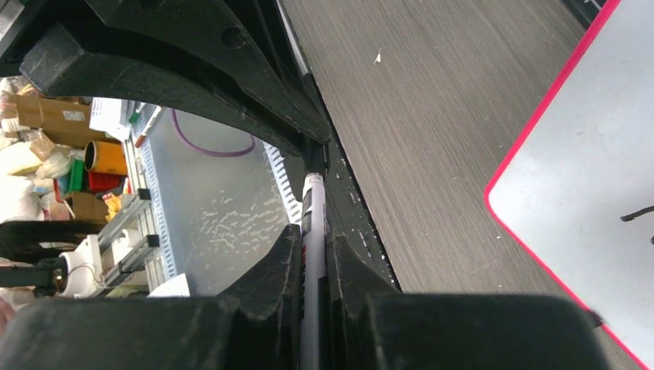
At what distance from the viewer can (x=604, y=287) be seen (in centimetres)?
27.0

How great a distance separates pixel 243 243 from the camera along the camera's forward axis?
60.9cm

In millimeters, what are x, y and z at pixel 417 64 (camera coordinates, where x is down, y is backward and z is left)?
(-148, -441, -111)

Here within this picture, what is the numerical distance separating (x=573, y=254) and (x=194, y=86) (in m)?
0.302

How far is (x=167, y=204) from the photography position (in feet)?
2.538

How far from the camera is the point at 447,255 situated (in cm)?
40.1

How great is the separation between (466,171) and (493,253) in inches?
3.60

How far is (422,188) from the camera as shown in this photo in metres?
0.424

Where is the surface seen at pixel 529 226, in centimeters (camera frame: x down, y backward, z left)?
(3.6, -31.1, -17.7)

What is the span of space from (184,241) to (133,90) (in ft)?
2.178

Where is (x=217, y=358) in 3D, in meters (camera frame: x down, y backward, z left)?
(0.019, -0.038, 0.012)

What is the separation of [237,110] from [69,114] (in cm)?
322.1

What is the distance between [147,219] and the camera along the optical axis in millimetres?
825

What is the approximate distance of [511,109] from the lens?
0.371 meters

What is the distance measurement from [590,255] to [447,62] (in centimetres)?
25.4

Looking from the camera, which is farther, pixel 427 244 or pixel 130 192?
pixel 130 192

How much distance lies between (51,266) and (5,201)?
2497mm

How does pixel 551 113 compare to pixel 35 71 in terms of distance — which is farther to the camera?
pixel 551 113

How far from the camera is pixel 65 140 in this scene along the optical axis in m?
2.657

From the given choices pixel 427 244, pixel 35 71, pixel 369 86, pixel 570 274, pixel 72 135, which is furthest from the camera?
pixel 72 135

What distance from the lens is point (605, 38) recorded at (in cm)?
19.0

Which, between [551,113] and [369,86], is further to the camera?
[369,86]

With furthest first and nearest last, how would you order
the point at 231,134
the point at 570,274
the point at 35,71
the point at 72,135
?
the point at 72,135 → the point at 231,134 → the point at 570,274 → the point at 35,71
